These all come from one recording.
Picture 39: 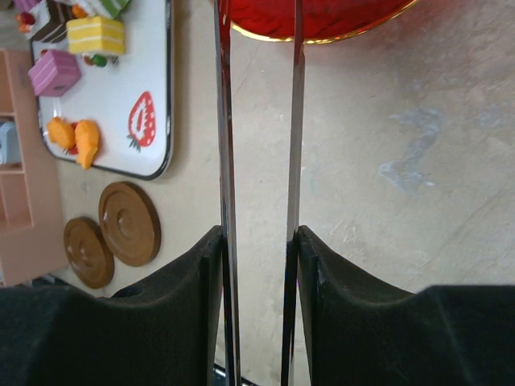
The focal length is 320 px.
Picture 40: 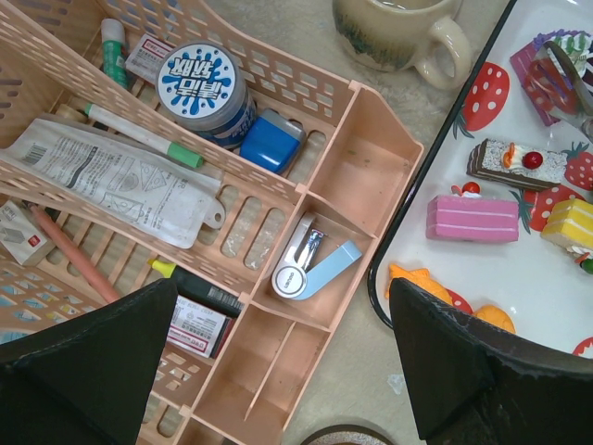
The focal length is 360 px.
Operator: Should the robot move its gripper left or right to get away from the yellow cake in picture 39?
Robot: Right.
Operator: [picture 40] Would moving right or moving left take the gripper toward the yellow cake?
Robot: Right.
